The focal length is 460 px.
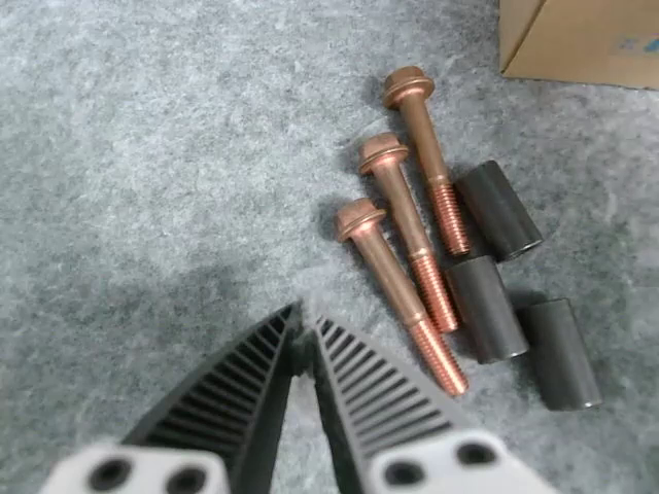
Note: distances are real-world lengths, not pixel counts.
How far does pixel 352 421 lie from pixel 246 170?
115 millimetres

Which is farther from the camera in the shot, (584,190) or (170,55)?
(170,55)

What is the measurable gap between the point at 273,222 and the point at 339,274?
31 mm

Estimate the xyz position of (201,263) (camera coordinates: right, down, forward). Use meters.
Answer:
(-0.046, 0.006, 0.168)

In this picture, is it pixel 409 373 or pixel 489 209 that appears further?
pixel 489 209

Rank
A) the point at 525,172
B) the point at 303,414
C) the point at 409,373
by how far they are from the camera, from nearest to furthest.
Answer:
the point at 409,373
the point at 303,414
the point at 525,172

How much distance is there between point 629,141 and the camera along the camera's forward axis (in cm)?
17.7

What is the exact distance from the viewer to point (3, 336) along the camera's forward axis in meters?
0.162

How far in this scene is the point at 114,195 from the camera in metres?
0.176

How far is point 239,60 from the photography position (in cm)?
19.2

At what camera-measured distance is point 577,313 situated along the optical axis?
0.159m

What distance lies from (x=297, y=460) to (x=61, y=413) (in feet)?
0.262

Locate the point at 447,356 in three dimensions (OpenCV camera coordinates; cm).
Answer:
(3.9, 3.6, 15.3)

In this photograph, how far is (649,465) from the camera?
146 mm

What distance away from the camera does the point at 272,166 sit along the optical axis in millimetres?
178

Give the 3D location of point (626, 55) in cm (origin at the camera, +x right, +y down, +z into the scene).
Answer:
(10.6, -6.9, 16.7)

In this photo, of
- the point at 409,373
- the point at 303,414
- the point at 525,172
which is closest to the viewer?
the point at 409,373

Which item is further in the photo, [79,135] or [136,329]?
[79,135]

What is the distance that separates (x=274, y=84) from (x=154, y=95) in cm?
4.8

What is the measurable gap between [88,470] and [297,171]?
0.416 ft

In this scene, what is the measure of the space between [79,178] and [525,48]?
173 mm

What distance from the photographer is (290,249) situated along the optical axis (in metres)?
0.169

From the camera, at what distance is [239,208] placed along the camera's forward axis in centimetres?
17.4
